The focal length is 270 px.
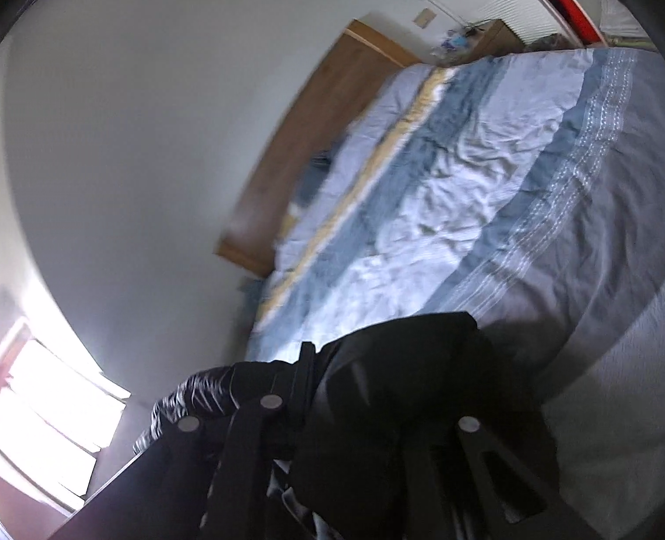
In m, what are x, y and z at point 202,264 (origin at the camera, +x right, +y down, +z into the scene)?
(-1.010, -0.050, 1.933)

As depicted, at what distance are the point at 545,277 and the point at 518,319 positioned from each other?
0.056 meters

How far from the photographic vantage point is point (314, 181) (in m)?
1.465

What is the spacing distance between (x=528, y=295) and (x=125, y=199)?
228.1 cm

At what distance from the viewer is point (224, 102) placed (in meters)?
1.328

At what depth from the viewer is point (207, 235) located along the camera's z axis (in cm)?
180.7

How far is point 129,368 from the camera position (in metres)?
1.237

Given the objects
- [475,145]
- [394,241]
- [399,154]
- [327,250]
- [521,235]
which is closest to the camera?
[521,235]

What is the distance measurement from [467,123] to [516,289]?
48.2 cm

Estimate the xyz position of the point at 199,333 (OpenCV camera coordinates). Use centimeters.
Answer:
(-97.2, 46.2, 177.4)

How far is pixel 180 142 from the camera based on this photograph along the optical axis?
145.1cm

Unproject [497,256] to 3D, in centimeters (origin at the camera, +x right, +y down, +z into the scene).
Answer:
(21.4, -1.9, 30.2)

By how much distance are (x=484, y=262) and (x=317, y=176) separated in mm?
1276

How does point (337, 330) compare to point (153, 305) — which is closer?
point (337, 330)

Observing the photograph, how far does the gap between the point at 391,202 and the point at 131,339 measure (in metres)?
1.745

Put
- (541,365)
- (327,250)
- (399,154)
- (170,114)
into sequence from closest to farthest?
1. (541,365)
2. (399,154)
3. (327,250)
4. (170,114)

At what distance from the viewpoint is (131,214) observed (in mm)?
1606

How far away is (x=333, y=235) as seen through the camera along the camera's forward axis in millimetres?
1071

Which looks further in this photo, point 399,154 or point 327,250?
point 327,250

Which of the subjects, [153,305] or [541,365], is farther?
[153,305]

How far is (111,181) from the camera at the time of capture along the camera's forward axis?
1474 millimetres

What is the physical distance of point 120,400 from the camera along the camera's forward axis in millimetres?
1062

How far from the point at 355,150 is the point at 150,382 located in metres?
1.754
